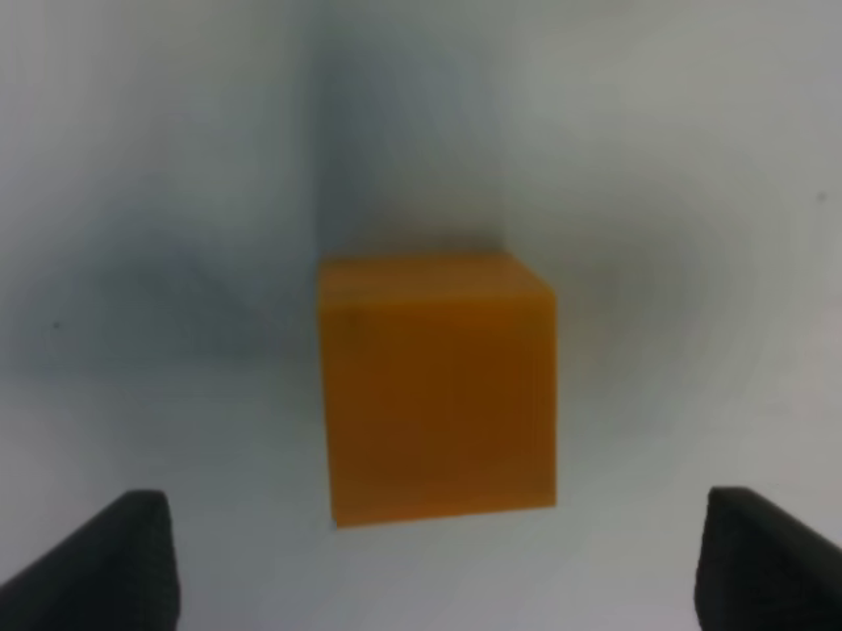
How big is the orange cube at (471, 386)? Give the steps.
Real size: about 4.1 cm
Edge pixels: (324, 394), (556, 383)
Size in pixels = sqrt((556 - 324)^2 + (394 - 383)^2) = 232 px
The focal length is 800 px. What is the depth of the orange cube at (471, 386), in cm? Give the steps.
Distance from the camera = focal length * real size / size in pixels = 800 * 4.1 / 232 = 14.1 cm
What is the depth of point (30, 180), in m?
0.161
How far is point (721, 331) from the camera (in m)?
0.185
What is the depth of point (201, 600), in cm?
19.0
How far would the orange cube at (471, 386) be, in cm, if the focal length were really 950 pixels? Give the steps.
Distance from the camera = focal length * real size / size in pixels = 950 * 4.1 / 232 = 16.8 cm
